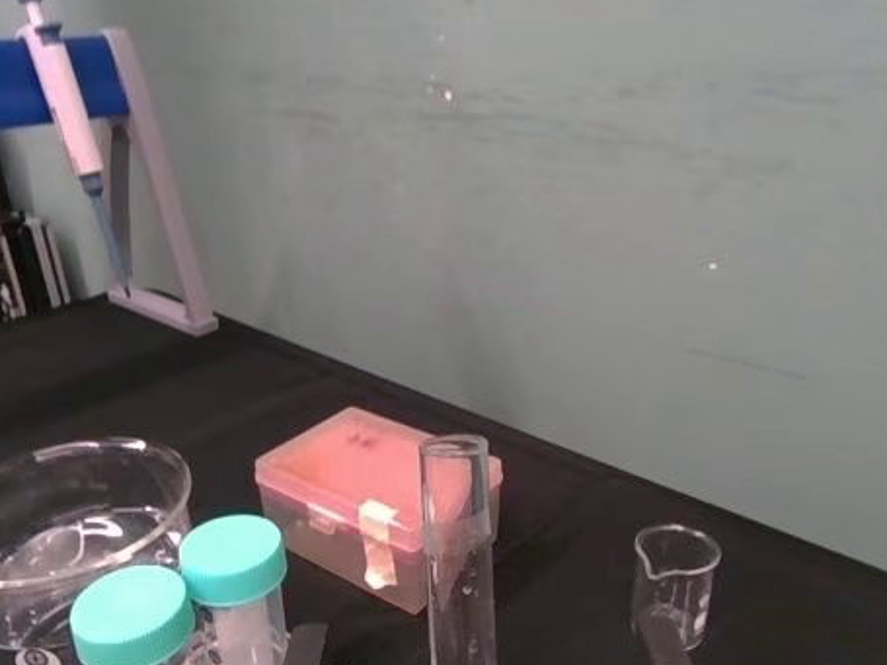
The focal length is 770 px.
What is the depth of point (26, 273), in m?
1.159
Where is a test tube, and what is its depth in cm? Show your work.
Location: (455, 461)
Opposite edges: (429, 620), (493, 617)
Size in the image = sqrt((493 - 429)^2 + (620 - 617)^2) = 64 px
True size: about 1.7 cm
Distance from the camera = focal length * true size / size in the image = 770 * 1.7 / 64 = 20.5 cm
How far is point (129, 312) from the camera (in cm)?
81.7
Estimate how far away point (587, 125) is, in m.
0.758
